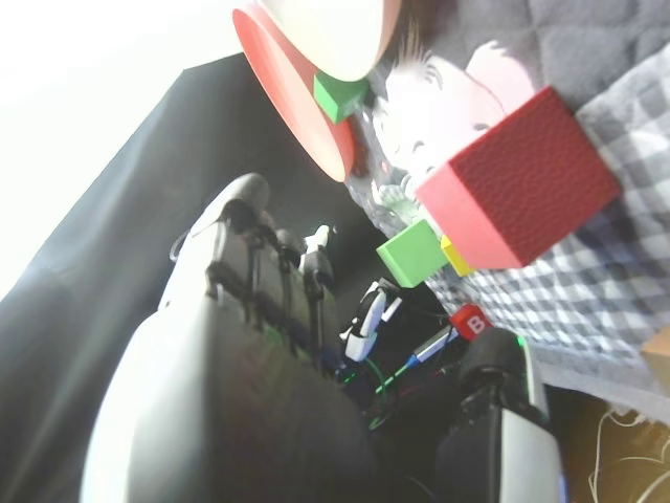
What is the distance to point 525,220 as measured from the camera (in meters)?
0.10

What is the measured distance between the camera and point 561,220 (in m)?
0.10

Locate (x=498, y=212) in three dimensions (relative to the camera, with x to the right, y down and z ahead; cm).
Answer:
(4.5, -2.1, 10.4)

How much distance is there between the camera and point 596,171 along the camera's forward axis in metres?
0.10

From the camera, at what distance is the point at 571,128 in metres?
0.10

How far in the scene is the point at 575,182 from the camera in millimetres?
104

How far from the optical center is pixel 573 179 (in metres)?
0.10

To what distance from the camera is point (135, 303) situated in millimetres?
551

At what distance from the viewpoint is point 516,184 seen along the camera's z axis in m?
0.10

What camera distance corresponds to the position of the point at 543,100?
0.10 metres

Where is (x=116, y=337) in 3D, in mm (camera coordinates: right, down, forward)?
(-354, 82, 554)

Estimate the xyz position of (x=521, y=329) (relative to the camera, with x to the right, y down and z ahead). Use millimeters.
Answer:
(143, 35, 289)
